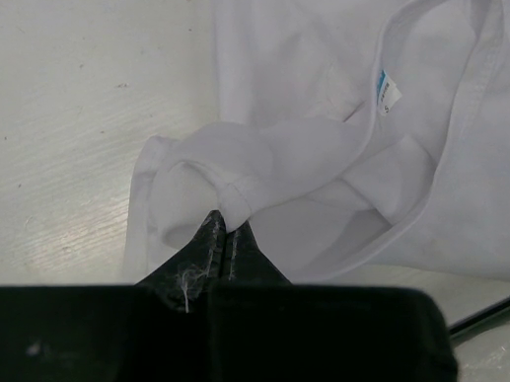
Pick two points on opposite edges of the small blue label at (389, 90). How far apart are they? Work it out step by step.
Actual size ≈ 2.4 cm
Edge pixels: (389, 76), (389, 111)
Apparent size = 111 − 76 = 35 px
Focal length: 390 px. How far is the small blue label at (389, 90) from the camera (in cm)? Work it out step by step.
Depth = focal length × actual size / apparent size = 390 × 2.4 / 35 = 26.7 cm
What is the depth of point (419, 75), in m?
0.26
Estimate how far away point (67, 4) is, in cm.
26.8
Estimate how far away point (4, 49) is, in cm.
26.3
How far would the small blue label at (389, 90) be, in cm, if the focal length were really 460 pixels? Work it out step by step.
Depth = focal length × actual size / apparent size = 460 × 2.4 / 35 = 31.5 cm
